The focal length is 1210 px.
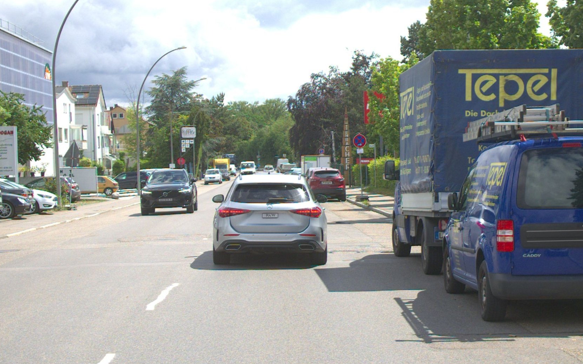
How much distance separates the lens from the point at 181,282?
16.3 meters

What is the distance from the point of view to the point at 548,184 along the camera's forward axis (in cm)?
1170

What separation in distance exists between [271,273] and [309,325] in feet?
18.7

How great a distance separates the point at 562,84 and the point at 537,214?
16.7ft

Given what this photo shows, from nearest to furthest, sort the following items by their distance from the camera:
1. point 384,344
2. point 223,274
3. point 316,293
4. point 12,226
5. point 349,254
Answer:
1. point 384,344
2. point 316,293
3. point 223,274
4. point 349,254
5. point 12,226

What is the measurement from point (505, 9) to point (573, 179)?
1010 inches

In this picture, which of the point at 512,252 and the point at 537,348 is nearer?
the point at 537,348

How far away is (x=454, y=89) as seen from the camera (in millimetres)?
15902

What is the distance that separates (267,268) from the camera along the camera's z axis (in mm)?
18752

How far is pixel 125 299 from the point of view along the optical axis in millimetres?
14432

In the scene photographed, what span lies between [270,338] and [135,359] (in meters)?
1.66

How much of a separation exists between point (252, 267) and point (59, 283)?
3.44 metres

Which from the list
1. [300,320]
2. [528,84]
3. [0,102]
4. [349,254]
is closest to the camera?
[300,320]

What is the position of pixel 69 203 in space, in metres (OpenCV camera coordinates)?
(-8.71, 0.82, 47.18)

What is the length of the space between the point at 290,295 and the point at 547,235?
4167mm

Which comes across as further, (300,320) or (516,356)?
(300,320)

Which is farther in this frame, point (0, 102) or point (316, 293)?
point (0, 102)

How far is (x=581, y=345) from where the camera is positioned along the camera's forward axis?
10498 mm

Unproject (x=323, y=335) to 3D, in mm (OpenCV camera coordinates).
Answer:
(299, 1414, 11159)

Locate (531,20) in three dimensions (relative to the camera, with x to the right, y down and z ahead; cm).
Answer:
(703, -470, 3547)

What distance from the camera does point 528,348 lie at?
1041 cm

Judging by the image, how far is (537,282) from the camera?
11.2 m

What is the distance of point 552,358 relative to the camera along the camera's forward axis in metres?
9.80
